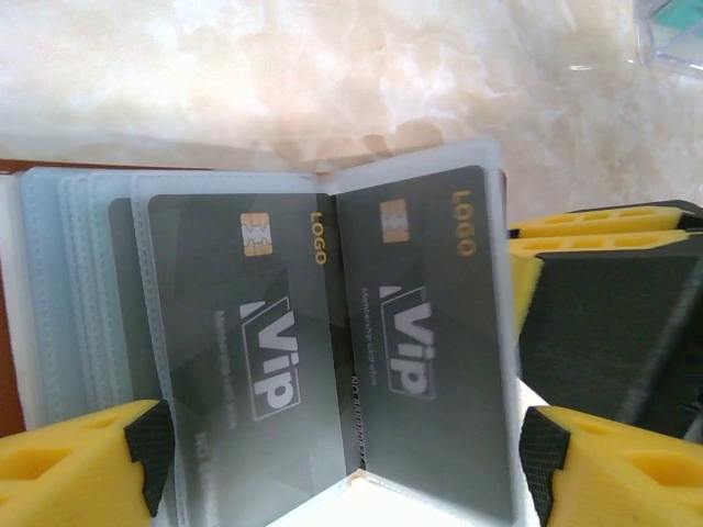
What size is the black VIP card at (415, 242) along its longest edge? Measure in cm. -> Best guess, 8.7 cm.
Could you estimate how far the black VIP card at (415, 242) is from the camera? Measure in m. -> 0.112 m.
